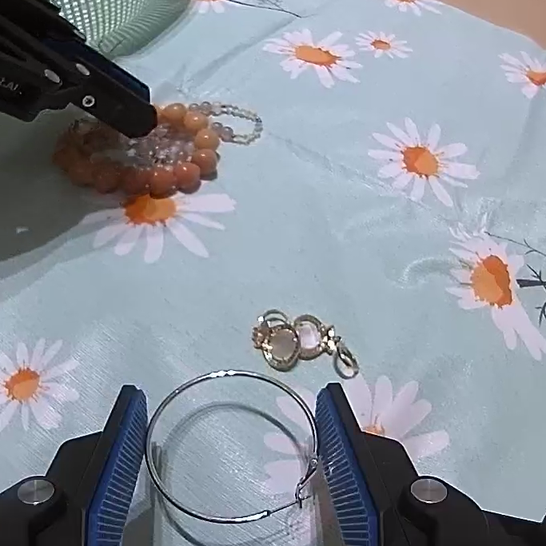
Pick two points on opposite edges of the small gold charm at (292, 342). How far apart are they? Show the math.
Actual span ≈ 3.3 cm
Edges: (251, 338), (347, 348)
Span in pixels = sqrt((347 - 251)^2 + (348 - 338)^2) = 97 px
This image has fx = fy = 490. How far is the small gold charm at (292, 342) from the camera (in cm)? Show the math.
Distance = focal length * actual span / span in pixels = 490 * 3.3 / 97 = 16.7 cm
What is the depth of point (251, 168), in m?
0.220
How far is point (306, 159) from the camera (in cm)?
22.2
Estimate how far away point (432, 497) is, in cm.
7.3
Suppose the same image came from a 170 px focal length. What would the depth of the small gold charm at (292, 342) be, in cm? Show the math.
Distance = focal length * actual span / span in pixels = 170 * 3.3 / 97 = 5.8 cm
